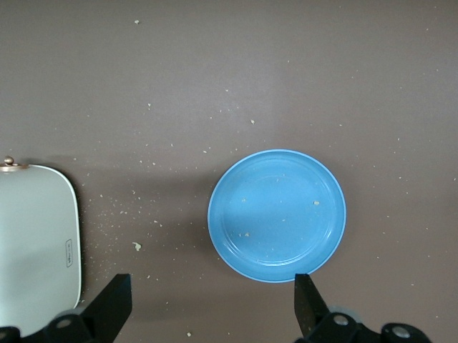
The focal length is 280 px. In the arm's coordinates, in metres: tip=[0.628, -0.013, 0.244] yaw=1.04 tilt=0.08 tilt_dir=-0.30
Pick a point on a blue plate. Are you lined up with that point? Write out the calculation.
Blue plate: at (277, 211)
Where the gripper would land: (221, 191)
Offset right in the image ≈ 0.083 m
Offset up in the image ≈ -0.035 m
Image right, in the arm's axes = (cos(yaw), sin(yaw)) = (cos(1.04), sin(1.04)) = (0.506, 0.862)
Image up, in the arm's axes = (-sin(yaw), cos(yaw)) = (-0.862, 0.506)
Move = offset right × image right + offset up × image up = 0.083 × (0.506, 0.862) + (-0.035) × (-0.862, 0.506) = (0.072, 0.054) m
New position = tip + move = (0.628, -0.013) + (0.072, 0.054) = (0.700, 0.041) m
Length of the move = √(0.072² + 0.054²) = 0.090 m
Lined up (within 0.02 m)? 0.090 ≥ 0.02, so no
